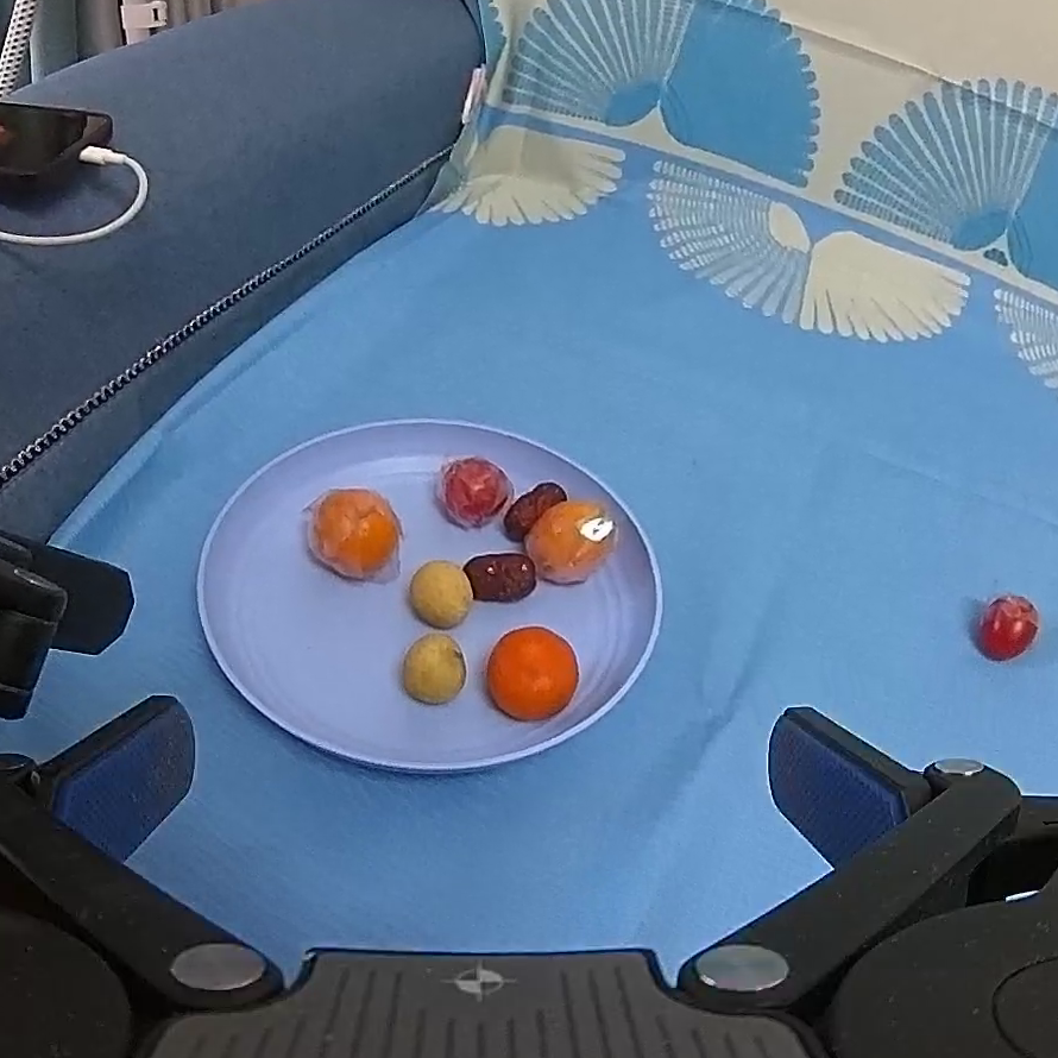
The width across the small orange fruit at pixel (533, 672) works out to 3.5 centimetres.
From the image, the width of the lavender plate is estimated at 19.3 centimetres.
The z-distance from the camera to the red fruit at pixel (473, 490) is 40.9 centimetres.
